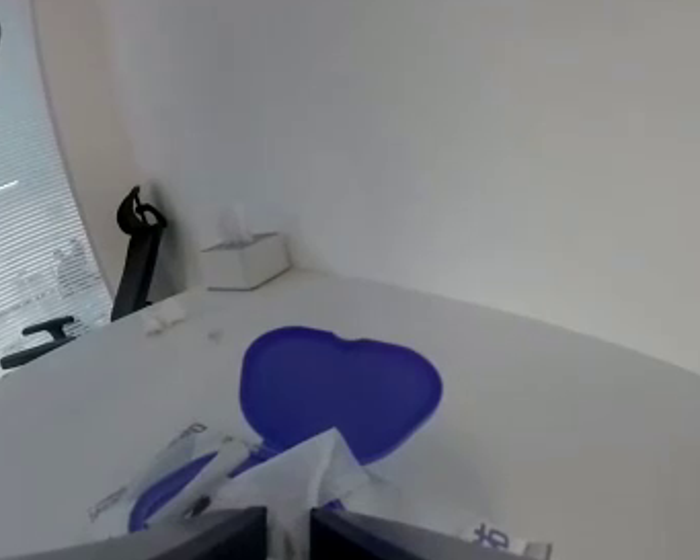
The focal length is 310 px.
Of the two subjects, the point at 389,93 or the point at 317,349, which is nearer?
the point at 317,349

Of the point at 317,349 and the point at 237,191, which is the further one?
the point at 237,191

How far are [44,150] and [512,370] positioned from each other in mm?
2035

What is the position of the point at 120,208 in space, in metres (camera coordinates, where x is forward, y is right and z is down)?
(1.025, -0.866, -0.326)

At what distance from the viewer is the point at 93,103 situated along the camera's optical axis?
3.328 feet

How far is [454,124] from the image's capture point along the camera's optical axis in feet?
1.034

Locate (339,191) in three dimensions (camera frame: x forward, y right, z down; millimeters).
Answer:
(453, -13, -126)

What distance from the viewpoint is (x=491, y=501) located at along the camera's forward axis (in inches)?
5.58

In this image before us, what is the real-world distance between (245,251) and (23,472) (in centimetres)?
41.4

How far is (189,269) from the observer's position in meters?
1.031

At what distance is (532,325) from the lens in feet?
1.041

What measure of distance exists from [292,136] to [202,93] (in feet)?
1.001

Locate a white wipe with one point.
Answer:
(298, 464)

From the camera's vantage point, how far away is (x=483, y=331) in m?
0.316

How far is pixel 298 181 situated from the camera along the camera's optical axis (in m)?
0.500

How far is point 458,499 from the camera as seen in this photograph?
0.473 feet

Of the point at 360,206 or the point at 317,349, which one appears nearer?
the point at 317,349

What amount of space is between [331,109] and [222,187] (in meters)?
0.370
